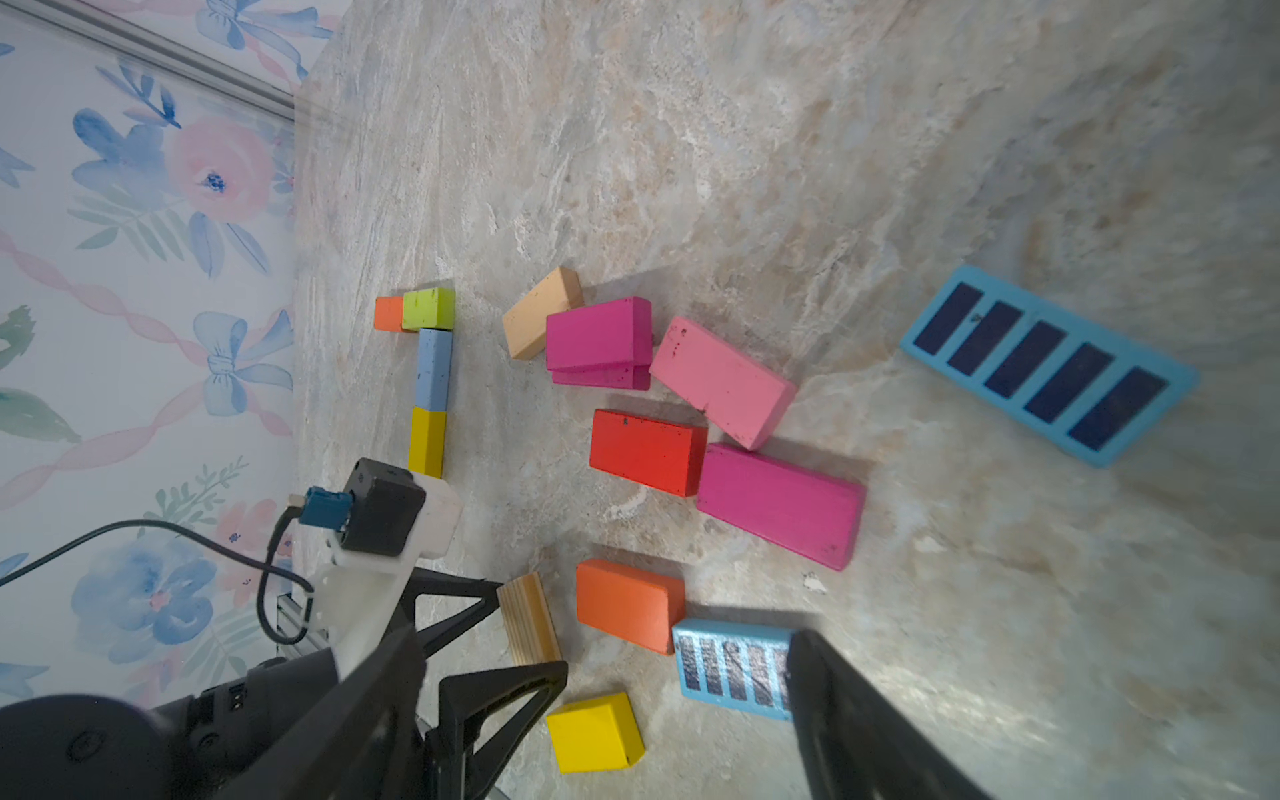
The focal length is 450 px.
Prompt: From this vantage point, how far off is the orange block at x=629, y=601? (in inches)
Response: Approx. 8.8 in

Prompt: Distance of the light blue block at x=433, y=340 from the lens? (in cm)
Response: Approx. 35.7 cm

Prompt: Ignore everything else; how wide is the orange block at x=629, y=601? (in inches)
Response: Approx. 1.3 in

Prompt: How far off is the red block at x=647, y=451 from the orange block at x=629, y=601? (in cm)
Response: Approx. 7.1 cm

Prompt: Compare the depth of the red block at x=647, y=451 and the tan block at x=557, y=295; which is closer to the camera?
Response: The red block

